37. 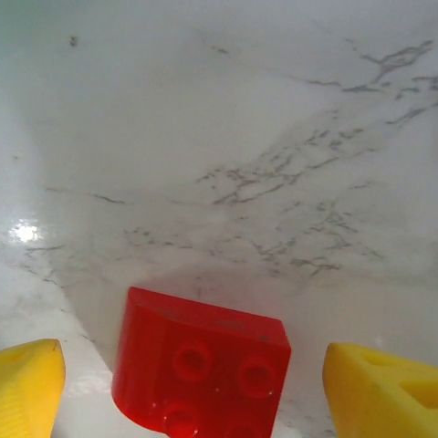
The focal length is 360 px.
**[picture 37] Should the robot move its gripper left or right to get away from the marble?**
right

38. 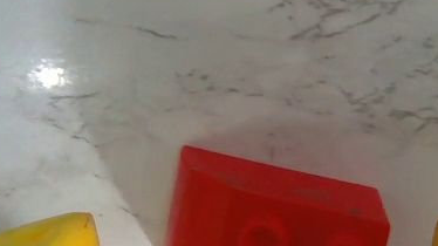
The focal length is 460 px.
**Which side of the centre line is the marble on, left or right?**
left

